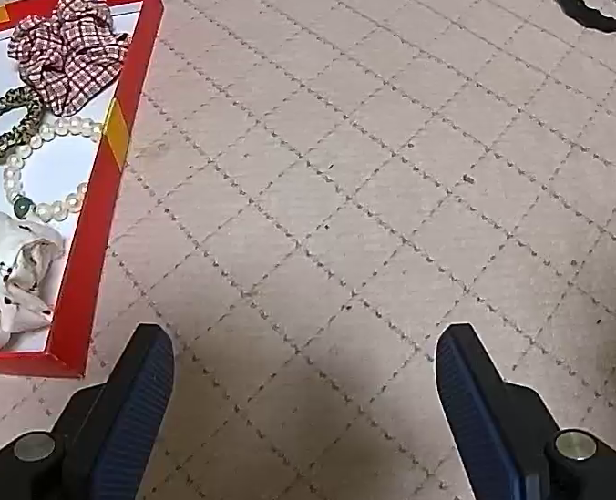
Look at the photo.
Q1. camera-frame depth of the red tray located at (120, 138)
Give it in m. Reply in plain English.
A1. From where the picture was taken, the red tray located at (120, 138) is about 0.272 m away.

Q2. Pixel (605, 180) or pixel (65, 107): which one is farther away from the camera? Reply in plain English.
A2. In this photo, of pixel (605, 180) and pixel (65, 107), the more distant one is pixel (65, 107).

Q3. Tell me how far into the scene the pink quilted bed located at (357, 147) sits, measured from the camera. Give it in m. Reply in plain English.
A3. From the viewpoint of this photo, the pink quilted bed located at (357, 147) is 0.270 m away.

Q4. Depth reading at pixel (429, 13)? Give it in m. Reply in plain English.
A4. Pixel (429, 13) lies at roughly 0.315 m from the camera.

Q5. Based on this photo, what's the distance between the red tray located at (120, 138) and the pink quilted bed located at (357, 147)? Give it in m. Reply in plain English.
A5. The direct distance between the red tray located at (120, 138) and the pink quilted bed located at (357, 147) works out to 0.121 m.

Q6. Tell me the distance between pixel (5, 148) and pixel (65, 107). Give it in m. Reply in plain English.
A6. distance from pixel (5, 148) to pixel (65, 107) is roughly 0.044 m

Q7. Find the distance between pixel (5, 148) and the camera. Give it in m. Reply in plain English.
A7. From the lens, pixel (5, 148) is about 0.274 m away.

